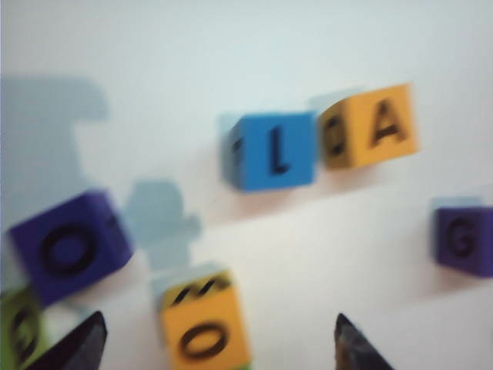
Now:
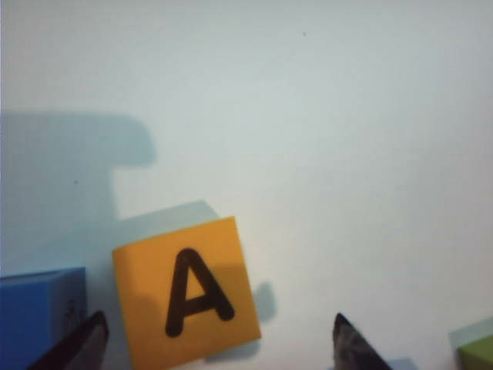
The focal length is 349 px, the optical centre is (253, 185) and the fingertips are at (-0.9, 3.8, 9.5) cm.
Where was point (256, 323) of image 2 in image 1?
[414, 145]
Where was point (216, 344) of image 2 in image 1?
[390, 155]
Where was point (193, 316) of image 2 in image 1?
[382, 138]
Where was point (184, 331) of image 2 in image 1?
[376, 147]
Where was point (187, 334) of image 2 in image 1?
[377, 149]
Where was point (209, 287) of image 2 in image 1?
[393, 121]
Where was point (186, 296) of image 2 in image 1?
[379, 127]
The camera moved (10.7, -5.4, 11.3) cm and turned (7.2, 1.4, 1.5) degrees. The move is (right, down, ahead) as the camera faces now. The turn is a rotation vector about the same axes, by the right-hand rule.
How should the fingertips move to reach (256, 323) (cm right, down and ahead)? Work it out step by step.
Match in image 1: (414, 145)
Lens distortion: small
Without the rotation = (414, 145) rotated by (-7.2, -1.4, -1.5) degrees = (402, 185)
Shift in x = 402 - 256 = 146 px
Pixels from centre = 402 - 253 = 149 px
Depth = (focal length * move right - pixels from centre * move ahead) / shift = (349 * 10.7 - 149 * 11.3) / 146 = (3734.3 - 1683.7) / 146 = 2050.6 / 146 = 14.0 cm
Right of the camera = (x - centre x) * depth / focal length = (256 - 253) * 14.0 / 349 = 0.1 cm
Down from the camera = (y - centre y) * depth / focal length = (323 - 185) * 14.0 / 349 = 5.5 cm
From the fingertips = (right, down, depth) - fingertips = (0.1, 5.5, 14.0) - (-0.9, 3.8, 9.5) = (1.0, 1.7, 4.5) cm
Would the fingertips close on that exact spot? no
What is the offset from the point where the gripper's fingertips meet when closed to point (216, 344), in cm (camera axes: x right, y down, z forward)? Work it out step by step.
Match in image 1: (390, 155)
Lens distortion: small
Without the rotation = (390, 155) rotated by (-7.2, -1.4, -1.5) degrees = (380, 196)
Shift in x = 380 - 216 = 164 px
Pixels from centre = 380 - 253 = 127 px
Depth = (focal length * move right - pixels from centre * move ahead) / shift = (349 * 10.7 - 127 * 11.3) / 164 = (3734.3 - 1435.1) / 164 = 2299.2 / 164 = 14.0 cm
Right of the camera = (x - centre x) * depth / focal length = (216 - 253) * 14.0 / 349 = -1.5 cm
Down from the camera = (y - centre y) * depth / focal length = (344 - 185) * 14.0 / 349 = 6.4 cm
From the fingertips = (right, down, depth) - fingertips = (-1.5, 6.4, 14.0) - (-0.9, 3.8, 9.5) = (-0.6, 2.6, 4.5) cm
Would the fingertips close on that exact spot? no
